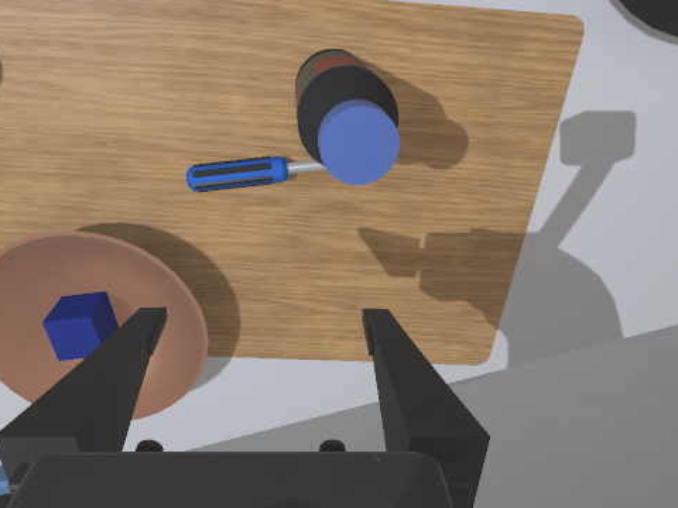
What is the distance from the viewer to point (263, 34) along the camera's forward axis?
0.956 feet

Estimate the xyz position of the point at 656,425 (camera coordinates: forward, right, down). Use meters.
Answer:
(1.537, 0.924, 0.502)

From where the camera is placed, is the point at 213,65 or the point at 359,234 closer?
the point at 213,65

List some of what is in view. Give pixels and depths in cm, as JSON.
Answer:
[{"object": "screwdriver", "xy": [245, 172], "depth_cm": 31.1}, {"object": "block", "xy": [79, 325], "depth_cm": 32.7}, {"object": "bottle", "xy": [351, 124], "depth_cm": 18.6}, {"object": "bowl", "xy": [78, 270], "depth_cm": 34.4}]

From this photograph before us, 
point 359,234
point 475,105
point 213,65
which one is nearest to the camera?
point 213,65

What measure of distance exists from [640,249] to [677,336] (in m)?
1.224

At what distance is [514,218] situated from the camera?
1.185 feet

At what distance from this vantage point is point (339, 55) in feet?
0.862

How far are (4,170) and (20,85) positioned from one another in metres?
0.057

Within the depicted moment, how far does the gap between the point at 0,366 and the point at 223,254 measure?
17.3cm

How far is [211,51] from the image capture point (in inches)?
11.53

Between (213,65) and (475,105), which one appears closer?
(213,65)

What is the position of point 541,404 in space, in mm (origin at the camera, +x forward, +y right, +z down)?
(1461, 568, 423)

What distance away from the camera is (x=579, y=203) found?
0.363 metres

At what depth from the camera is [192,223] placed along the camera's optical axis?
341 mm

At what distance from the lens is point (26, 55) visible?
284mm

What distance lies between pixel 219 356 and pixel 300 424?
1.102 metres

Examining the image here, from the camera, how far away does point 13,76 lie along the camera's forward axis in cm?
28.8
